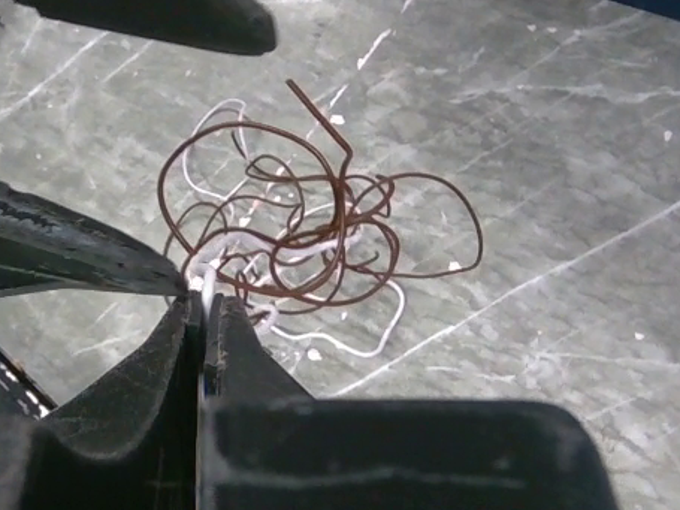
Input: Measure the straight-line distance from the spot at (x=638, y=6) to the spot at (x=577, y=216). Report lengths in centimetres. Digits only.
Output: 12.1
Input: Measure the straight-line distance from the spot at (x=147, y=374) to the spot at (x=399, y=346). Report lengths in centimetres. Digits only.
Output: 29.8
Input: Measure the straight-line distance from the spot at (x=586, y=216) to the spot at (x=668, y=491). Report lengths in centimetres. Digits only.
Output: 14.5
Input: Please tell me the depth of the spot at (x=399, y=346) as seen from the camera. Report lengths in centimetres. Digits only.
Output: 38.3
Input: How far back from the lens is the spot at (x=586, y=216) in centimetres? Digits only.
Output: 37.6
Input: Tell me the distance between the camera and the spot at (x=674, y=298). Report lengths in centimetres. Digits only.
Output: 36.7
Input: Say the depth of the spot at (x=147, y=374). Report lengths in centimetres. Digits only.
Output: 9.3
